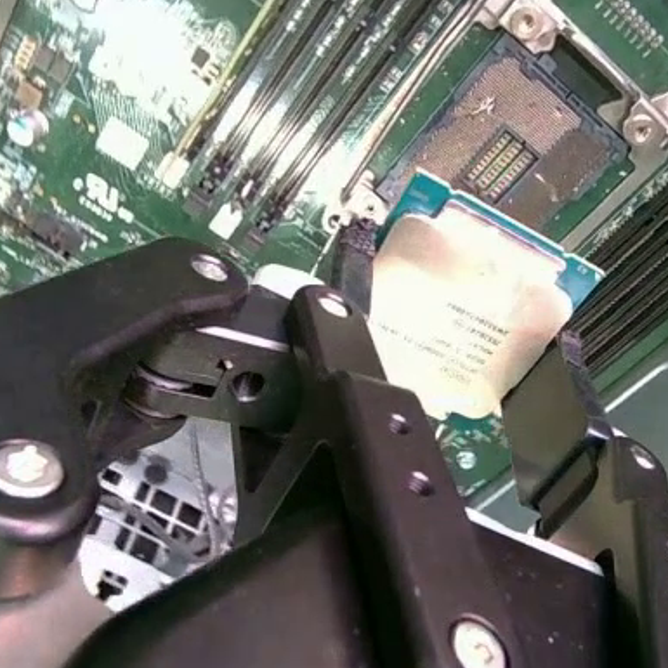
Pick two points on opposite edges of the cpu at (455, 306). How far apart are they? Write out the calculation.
Real size: about 4.3 cm
Endpoints: (375, 258), (539, 357)
Apparent size = sqrt((539 - 375)^2 + (357 - 258)^2) = 192 px
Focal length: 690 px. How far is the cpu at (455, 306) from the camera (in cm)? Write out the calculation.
Distance from the camera = focal length * real size / apparent size = 690 * 4.3 / 192 = 15.5 cm
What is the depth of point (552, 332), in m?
0.148
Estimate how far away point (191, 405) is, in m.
0.104
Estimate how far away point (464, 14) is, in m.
0.186
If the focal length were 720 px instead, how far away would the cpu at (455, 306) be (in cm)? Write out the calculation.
Distance from the camera = focal length * real size / apparent size = 720 * 4.3 / 192 = 16.1 cm
